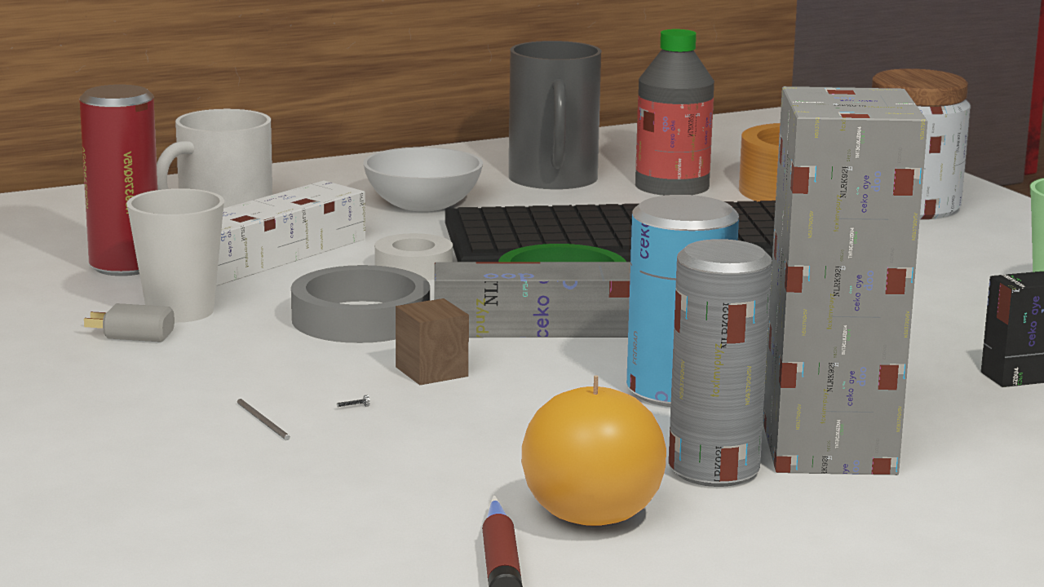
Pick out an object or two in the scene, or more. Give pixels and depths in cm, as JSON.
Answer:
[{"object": "box", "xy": [289, 228], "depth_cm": 153.2}]

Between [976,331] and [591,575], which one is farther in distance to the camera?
[976,331]

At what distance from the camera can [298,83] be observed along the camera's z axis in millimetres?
1822

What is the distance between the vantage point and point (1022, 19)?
164.40 inches

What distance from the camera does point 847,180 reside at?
1127 millimetres

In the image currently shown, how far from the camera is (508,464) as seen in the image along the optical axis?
1.191m

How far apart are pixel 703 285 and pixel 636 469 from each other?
0.375ft

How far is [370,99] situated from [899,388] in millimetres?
811

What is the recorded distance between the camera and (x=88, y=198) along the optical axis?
1.494m

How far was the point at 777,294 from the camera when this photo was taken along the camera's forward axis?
1.190 m

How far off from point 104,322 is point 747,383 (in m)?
0.466

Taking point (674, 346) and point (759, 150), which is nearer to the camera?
point (674, 346)

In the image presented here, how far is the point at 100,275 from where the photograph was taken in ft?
4.941

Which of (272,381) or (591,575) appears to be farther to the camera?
(272,381)

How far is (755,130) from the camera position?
1753 mm

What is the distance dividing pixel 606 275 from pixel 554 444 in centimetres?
32.5

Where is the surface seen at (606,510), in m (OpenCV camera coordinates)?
(0.045, 0.116, 1.085)

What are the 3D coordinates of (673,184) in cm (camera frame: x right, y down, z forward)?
(12.8, -9.2, 172.7)
